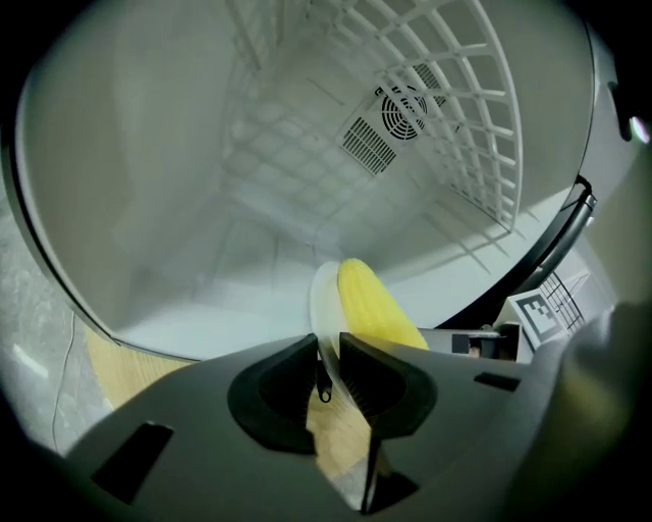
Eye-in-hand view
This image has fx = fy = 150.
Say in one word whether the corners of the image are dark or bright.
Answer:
Dark
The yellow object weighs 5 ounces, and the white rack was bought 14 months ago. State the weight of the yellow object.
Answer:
5 ounces
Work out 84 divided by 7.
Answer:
It's 12
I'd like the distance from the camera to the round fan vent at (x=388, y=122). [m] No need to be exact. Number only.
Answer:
0.16
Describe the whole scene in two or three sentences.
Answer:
A wide-angle view looks past a grey gripper with black fingertips into a white, box-like interior with a round vent and a slatted vent on its far wall. A white grid rack stands on the right side of the interior, and a yellow, rounded object is near the gripper's fingers. Some grey floor and a patch of light wood are visible at the lower left.
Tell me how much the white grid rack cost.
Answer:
I can't tell the rack's price from a photo.
